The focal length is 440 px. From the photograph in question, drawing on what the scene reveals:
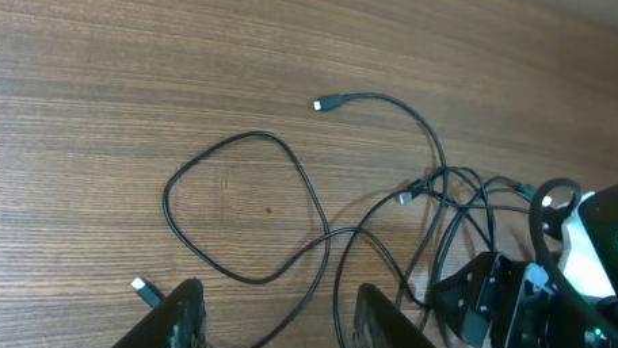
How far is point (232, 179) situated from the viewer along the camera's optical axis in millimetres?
350

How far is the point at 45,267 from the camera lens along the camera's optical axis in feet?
0.904

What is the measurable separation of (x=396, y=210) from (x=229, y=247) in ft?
0.539

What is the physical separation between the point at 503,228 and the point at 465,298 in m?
0.176

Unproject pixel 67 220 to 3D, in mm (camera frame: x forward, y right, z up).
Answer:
(288, -163, -31)

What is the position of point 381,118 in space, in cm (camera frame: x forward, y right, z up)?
(43.9, 7.1, 5.6)

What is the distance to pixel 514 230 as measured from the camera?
48.1cm

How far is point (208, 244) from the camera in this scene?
328 millimetres

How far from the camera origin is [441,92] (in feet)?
1.605

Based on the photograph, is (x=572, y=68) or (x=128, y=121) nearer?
(x=128, y=121)

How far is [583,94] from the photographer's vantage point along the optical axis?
2.031 feet

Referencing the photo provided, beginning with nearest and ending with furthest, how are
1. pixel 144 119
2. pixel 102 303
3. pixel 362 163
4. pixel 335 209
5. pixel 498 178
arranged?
pixel 102 303 < pixel 144 119 < pixel 335 209 < pixel 362 163 < pixel 498 178

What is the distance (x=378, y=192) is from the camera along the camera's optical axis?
0.413 m

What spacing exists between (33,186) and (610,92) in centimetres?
73.7

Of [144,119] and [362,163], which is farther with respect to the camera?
[362,163]

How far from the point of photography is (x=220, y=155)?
1.152 feet

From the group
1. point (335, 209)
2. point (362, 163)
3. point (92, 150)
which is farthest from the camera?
point (362, 163)

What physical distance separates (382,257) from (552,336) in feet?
0.463

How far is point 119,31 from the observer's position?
1.112ft

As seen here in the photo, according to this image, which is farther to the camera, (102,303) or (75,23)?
(75,23)

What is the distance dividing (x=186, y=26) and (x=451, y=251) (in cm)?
32.2

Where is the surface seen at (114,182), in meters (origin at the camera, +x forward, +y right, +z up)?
(0.308, -0.139, -0.006)

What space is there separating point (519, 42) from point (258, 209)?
444 mm
